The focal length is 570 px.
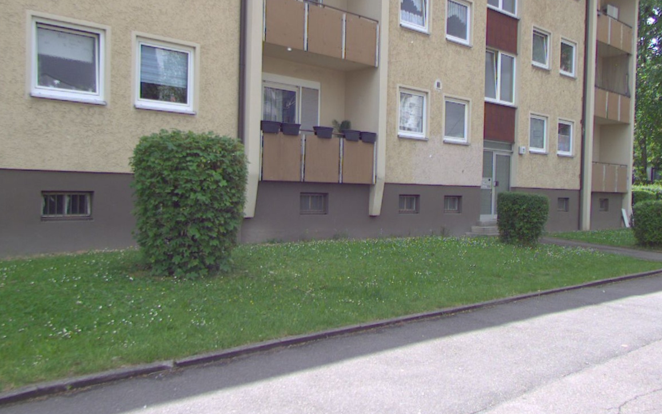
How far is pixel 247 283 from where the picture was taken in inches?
273

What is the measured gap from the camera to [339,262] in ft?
29.6

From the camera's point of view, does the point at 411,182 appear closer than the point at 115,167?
No

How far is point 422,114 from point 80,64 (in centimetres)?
879

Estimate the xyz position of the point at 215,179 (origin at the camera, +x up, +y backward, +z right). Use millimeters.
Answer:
(332, -7179, -1484)

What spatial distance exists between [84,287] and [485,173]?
542 inches

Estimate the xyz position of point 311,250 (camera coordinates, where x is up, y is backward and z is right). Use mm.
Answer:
(-732, -9889, -349)

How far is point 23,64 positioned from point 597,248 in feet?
42.8

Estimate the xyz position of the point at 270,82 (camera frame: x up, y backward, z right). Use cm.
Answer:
(278, -1313, -143)

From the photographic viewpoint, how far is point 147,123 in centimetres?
1013

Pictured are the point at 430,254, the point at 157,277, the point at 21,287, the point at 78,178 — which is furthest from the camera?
the point at 430,254

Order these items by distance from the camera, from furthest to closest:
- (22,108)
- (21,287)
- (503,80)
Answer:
(503,80) → (22,108) → (21,287)

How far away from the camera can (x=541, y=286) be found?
27.8 feet

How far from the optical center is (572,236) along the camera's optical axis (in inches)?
684

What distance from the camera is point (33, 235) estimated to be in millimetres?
8912

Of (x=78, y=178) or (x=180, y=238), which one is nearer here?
(x=180, y=238)

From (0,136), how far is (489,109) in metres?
13.5

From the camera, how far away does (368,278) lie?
7990 millimetres

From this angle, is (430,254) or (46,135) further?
(430,254)

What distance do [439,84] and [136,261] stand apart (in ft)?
34.4

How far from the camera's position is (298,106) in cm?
1371

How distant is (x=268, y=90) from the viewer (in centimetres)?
1339

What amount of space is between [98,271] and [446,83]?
11520 mm
